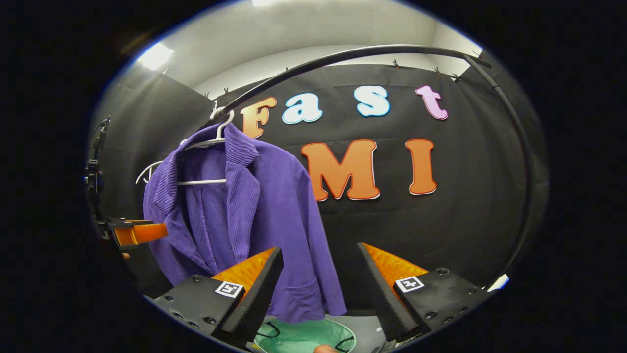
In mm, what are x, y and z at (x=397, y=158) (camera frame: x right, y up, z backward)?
(419, 125, -716)

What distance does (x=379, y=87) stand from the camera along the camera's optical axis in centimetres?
78.3

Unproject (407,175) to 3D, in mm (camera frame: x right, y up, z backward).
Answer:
(468, 26, -698)

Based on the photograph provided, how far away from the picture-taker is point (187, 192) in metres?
0.288

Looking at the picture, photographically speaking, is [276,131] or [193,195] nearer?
[193,195]

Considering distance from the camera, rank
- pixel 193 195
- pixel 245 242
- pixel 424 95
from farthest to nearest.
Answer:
pixel 424 95 → pixel 193 195 → pixel 245 242

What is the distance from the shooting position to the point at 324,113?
0.850 meters

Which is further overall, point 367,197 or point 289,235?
point 367,197

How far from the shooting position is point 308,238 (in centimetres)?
33.5

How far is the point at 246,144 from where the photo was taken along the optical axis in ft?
0.980

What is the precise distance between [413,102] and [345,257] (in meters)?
1.107

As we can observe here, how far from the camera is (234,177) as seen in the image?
0.892 ft

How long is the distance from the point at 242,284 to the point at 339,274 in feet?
3.025

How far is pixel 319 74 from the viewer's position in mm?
942

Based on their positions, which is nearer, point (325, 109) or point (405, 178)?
point (405, 178)

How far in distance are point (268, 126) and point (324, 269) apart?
0.918 metres

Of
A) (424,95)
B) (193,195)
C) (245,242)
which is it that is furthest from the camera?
(424,95)

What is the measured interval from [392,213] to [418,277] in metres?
0.740

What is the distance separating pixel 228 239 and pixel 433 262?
1056mm

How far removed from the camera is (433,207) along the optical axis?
0.648m

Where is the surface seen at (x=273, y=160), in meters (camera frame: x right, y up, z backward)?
(-0.090, 0.049, -0.328)

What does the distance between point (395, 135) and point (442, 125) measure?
34.3 cm

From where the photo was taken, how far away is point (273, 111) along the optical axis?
92.5 cm
